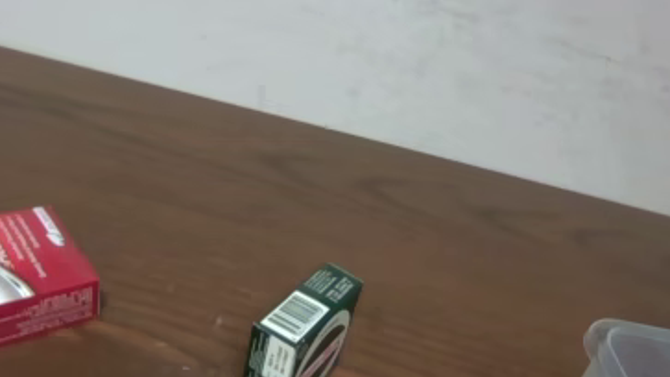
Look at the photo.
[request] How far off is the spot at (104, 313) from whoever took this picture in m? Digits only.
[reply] 0.325
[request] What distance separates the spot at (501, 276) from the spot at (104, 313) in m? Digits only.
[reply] 0.288
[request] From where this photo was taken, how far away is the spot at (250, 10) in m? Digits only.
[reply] 0.566
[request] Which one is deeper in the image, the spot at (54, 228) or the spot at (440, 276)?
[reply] spot at (440, 276)
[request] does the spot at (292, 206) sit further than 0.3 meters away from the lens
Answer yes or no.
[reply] Yes
